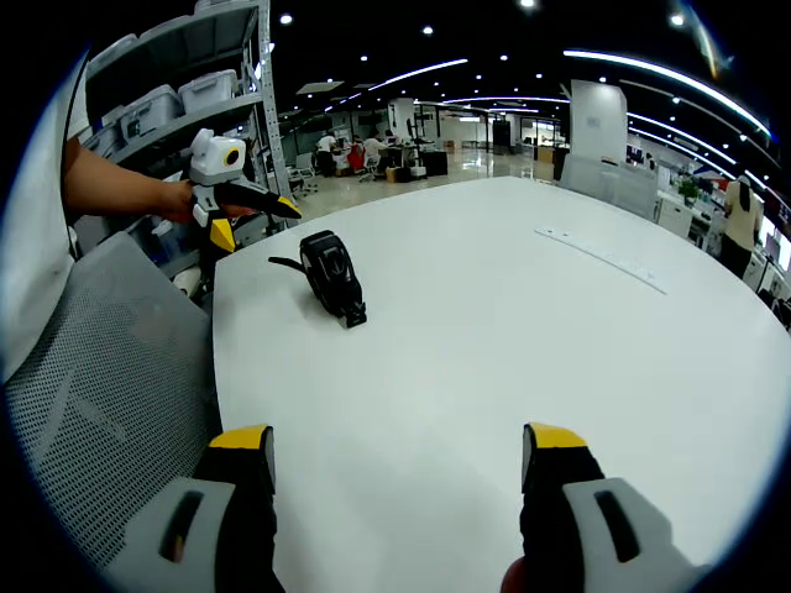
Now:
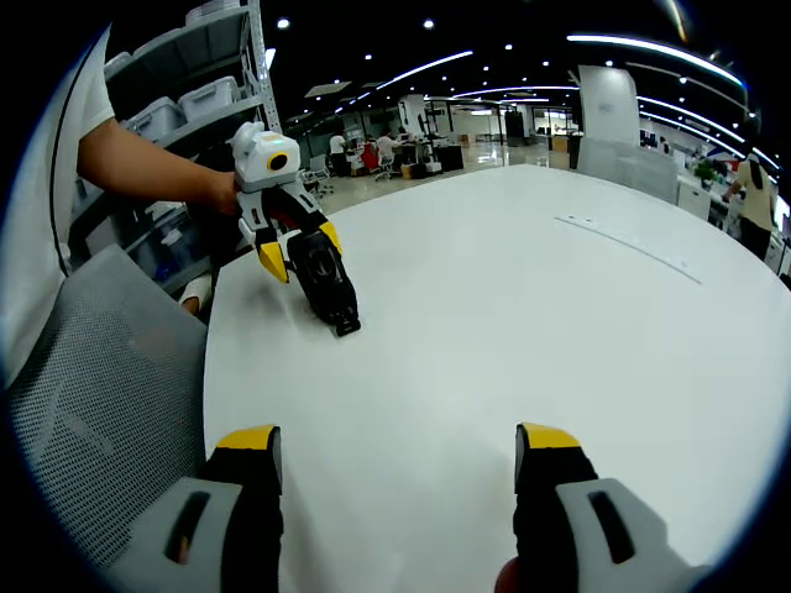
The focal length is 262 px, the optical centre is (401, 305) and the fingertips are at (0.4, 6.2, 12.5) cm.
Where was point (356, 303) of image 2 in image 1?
[361, 299]
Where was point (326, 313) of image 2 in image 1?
[336, 307]
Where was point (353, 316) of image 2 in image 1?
[361, 310]
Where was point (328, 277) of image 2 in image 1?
[340, 275]
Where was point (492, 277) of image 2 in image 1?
[479, 282]
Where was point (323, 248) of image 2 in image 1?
[336, 249]
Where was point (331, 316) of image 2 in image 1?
[342, 310]
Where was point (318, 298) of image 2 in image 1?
[327, 293]
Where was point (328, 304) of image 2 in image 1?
[336, 299]
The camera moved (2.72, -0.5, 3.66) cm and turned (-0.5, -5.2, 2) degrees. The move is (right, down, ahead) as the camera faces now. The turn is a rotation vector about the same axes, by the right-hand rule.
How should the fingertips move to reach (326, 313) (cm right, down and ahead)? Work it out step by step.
Same point in image 1: (336, 307)
Lens distortion: small
Without the rotation = (336, 307) rotated by (0.5, 5.2, -2) degrees = (361, 307)
Parallax in x = 361 - 326 = 35 px
Pixels from centre = 361 - 401 = -40 px
Depth = (focal length * move right - pixels from centre * move ahead) / parallax = (262 * 2.72 - (-40) * 3.66) / 35 = (712.64 - (-146.4)) / 35 = 859.04 / 35 = 24.5 cm
Right of the camera = (x - centre x) * depth / focal length = (326 - 401) * 24.5 / 262 = -7.0 cm
Down from the camera = (y - centre y) * depth / focal length = (313 - 305) * 24.5 / 262 = 0.7 cm
Offset = (right, down, depth) - fingertips = (-7.0, 0.7, 24.5) - (0.4, 6.2, 12.5) = (-7.4, -5.5, 12.0) cm
Between the fingers? no
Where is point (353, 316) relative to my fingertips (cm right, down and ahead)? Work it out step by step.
Same point in image 1: (361, 310)
Lens distortion: small
Without the rotation = (361, 310) rotated by (0.5, 5.2, -2) degrees = (385, 309)
Parallax in x = 385 - 353 = 32 px
Pixels from centre = 385 - 401 = -16 px
Depth = (focal length * move right - pixels from centre * move ahead) / parallax = (262 * 2.72 - (-16) * 3.66) / 32 = (712.64 - (-58.56)) / 32 = 771.2 / 32 = 24.1 cm
Right of the camera = (x - centre x) * depth / focal length = (353 - 401) * 24.1 / 262 = -4.4 cm
Down from the camera = (y - centre y) * depth / focal length = (316 - 305) * 24.1 / 262 = 1.0 cm
Offset = (right, down, depth) - fingertips = (-4.4, 1.0, 24.1) - (0.4, 6.2, 12.5) = (-4.8, -5.2, 11.6) cm
Between the fingers? no
